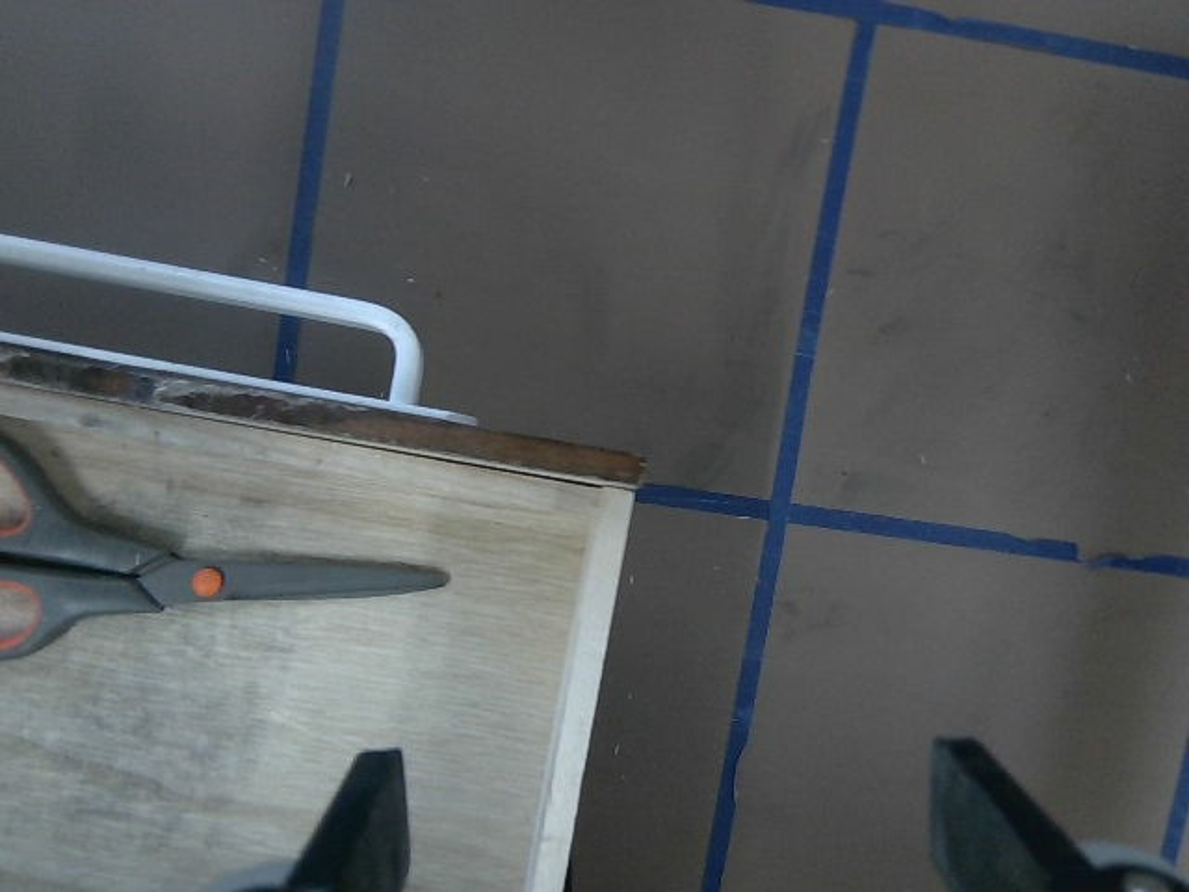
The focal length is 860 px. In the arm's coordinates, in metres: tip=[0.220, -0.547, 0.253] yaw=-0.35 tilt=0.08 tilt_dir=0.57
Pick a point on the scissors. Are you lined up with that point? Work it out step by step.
Scissors: at (67, 571)
Where the gripper would land: (601, 547)
Gap right in the picture ≈ -0.188 m
Gap up in the picture ≈ 0.016 m (as if seen from straight overhead; perspective puts the point's pixel below the landing spot)
Picture right, in the arm's axes = (cos(yaw), sin(yaw)) = (cos(-0.35), sin(-0.35)) = (0.939, -0.343)
Picture up, in the arm's axes = (-sin(yaw), cos(yaw)) = (0.343, 0.939)
Move = gap right × picture right + gap up × picture up = -0.188 × (0.939, -0.343) + 0.016 × (0.343, 0.939) = (-0.171, 0.080) m
Goal = tip + move = (0.220, -0.547) + (-0.171, 0.080) = (0.049, -0.467) m
Distance to move = √((-0.171)² + 0.080²) = 0.189 m
Lined up (within 0.02 m)? 0.189 ≥ 0.02, so no
